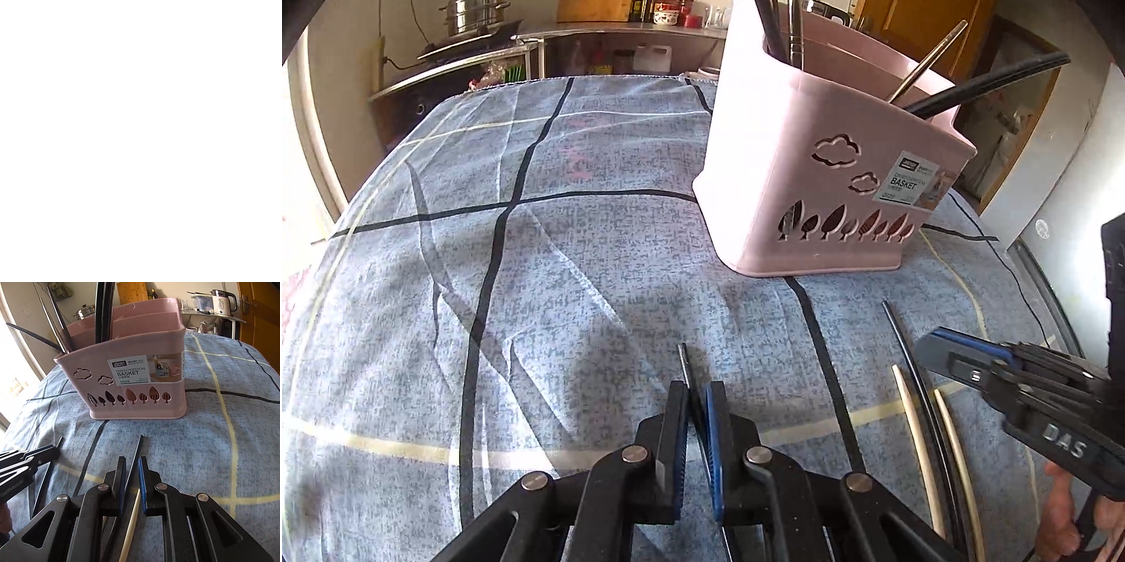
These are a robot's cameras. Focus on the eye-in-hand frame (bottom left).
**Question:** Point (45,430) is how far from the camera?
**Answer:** 20.5 cm

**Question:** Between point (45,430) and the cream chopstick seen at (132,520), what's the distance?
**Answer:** 21.4 cm

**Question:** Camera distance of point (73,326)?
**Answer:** 14.3 cm

